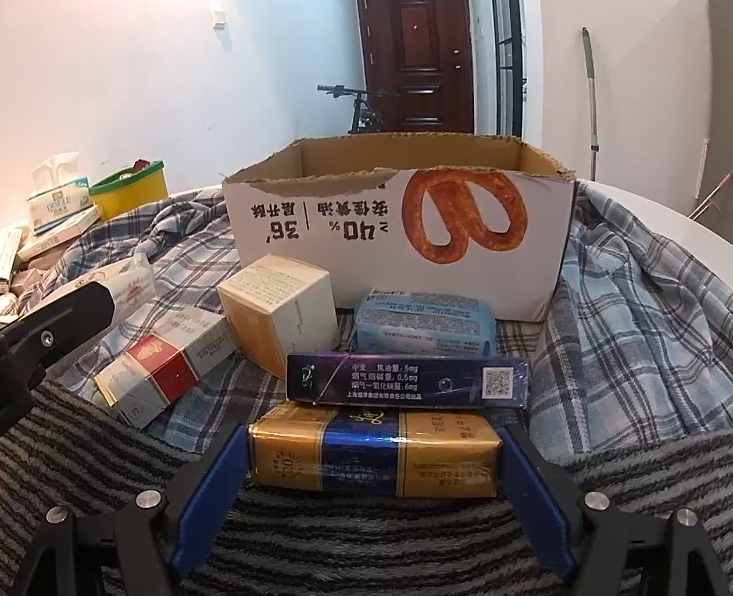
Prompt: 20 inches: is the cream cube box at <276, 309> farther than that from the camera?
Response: No.

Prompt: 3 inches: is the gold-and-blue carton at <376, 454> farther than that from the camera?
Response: Yes.

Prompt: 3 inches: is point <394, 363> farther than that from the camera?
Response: Yes.

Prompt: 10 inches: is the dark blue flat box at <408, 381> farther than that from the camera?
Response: No.

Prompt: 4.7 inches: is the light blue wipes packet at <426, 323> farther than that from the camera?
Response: Yes.

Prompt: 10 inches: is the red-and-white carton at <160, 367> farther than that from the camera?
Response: No.

